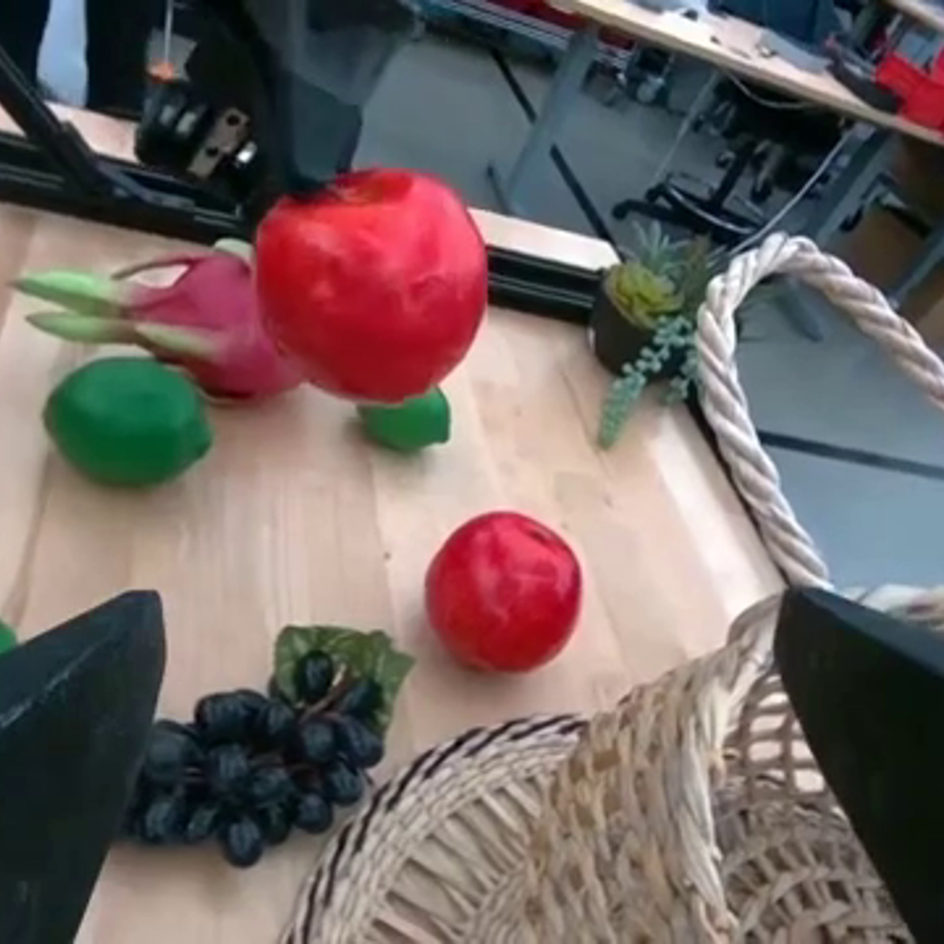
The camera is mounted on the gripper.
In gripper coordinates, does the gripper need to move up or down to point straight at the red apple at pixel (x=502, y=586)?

Down.

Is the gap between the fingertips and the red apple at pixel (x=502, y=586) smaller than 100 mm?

no

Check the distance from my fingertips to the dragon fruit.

Roughly 409 mm.

